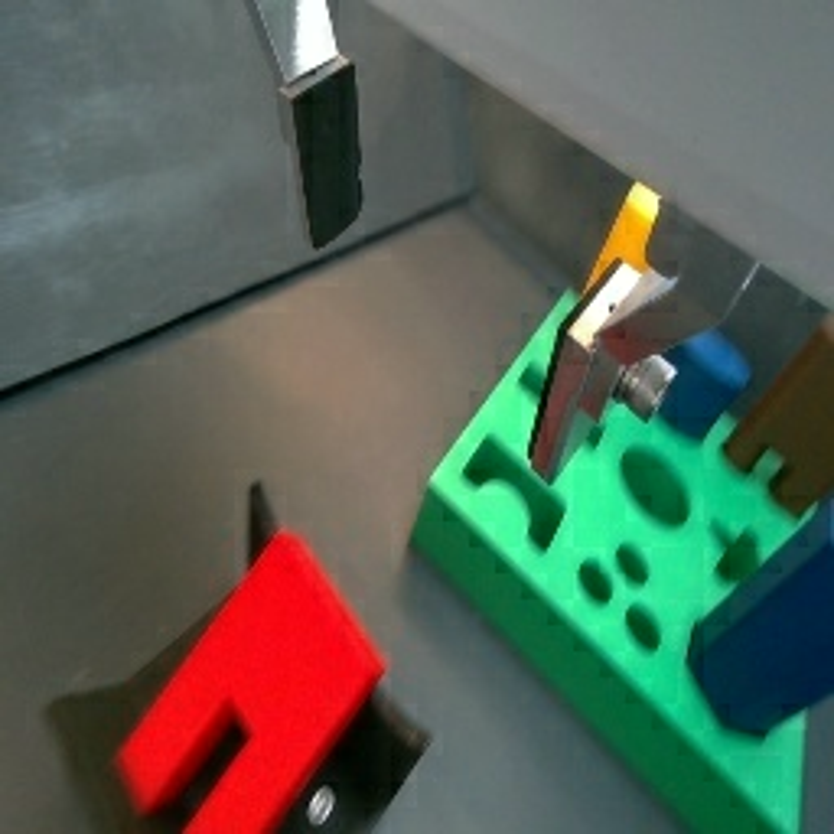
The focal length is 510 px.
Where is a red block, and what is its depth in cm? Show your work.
Pixel: (285, 662)
Opposite edges: (192, 655), (327, 752)
Size in the image = sqrt((327 - 192)^2 + (752 - 655)^2) = 166 px
Actual size ≈ 6.7 cm
Distance = focal length * actual size / size in the image = 510 * 6.7 / 166 = 20.6 cm
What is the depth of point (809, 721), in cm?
34.6
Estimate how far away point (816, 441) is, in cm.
34.5
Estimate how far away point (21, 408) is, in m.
0.318
